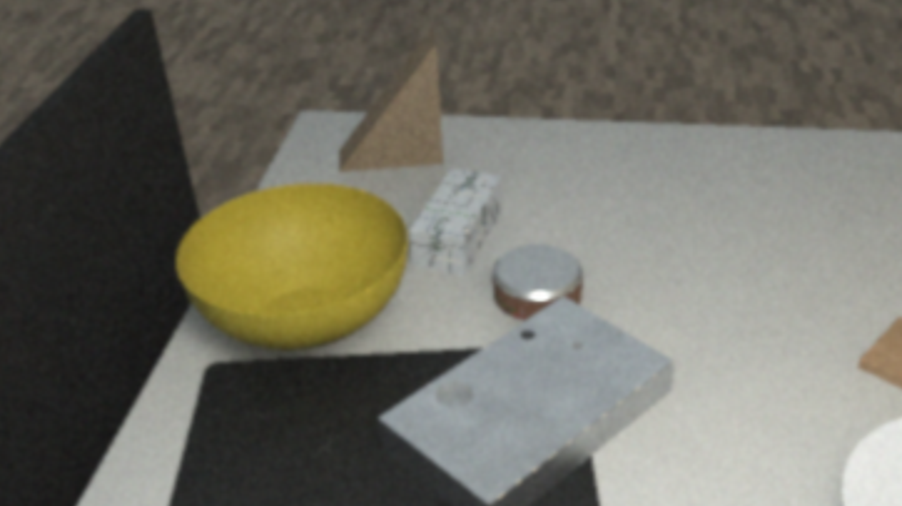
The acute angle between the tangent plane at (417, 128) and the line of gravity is 0°.
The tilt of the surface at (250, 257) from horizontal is 48°.
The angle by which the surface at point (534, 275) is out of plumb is 90°.
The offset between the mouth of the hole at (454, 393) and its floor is 1.0 cm.
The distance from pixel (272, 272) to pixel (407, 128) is 25.2 cm.
